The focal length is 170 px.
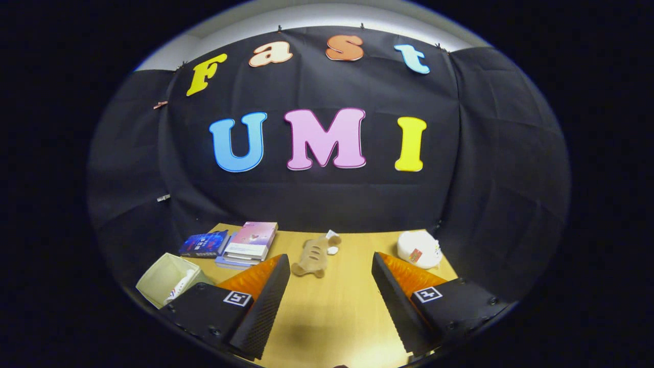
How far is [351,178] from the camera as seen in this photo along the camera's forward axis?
0.759 m

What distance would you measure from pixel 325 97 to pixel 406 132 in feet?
1.339

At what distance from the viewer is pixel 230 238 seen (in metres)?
0.646

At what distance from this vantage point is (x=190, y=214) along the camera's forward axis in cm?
83.8

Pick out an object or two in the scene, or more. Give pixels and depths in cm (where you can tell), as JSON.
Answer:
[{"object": "wooden table", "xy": [337, 312], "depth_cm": 34.6}, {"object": "tan plush toy", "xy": [313, 256], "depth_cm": 53.2}, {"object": "pale green storage box", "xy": [162, 278]}]

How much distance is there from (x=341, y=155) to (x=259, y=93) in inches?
20.31

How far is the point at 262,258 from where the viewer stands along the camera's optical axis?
499 millimetres

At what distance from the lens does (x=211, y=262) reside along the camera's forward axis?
0.510 metres

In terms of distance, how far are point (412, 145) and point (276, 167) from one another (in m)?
0.650

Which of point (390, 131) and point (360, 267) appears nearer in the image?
point (360, 267)

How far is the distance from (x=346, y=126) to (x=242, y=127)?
48.4 cm

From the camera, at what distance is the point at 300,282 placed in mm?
469

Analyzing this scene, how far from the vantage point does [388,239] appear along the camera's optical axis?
702 millimetres

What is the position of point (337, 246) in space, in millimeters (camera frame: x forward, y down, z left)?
(672, 270, -25)

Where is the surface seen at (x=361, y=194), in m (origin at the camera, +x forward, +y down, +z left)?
(0.787, 0.020, -0.140)

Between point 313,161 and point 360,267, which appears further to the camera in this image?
point 313,161

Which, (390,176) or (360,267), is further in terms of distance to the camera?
(390,176)

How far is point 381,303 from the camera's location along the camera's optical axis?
0.359 meters
